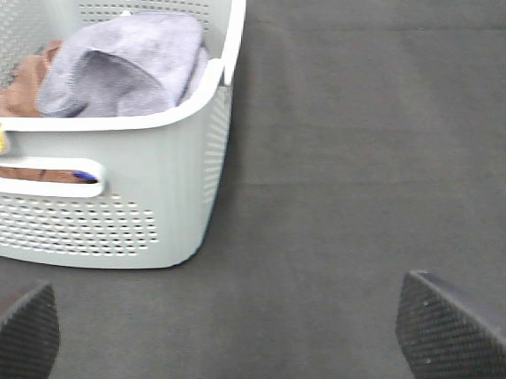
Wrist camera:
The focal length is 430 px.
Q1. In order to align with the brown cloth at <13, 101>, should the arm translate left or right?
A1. Left.

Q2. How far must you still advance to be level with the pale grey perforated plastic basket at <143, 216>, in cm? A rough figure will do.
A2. Approx. 20 centimeters.

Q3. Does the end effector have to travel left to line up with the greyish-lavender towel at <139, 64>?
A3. Yep.

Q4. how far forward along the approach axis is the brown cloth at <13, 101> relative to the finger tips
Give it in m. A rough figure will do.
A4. Approx. 0.36 meters.

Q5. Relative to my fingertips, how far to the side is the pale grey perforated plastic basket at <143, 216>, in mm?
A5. 59 millimeters to the left.

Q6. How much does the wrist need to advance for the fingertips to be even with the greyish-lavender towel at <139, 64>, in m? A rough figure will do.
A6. Approx. 0.39 meters.

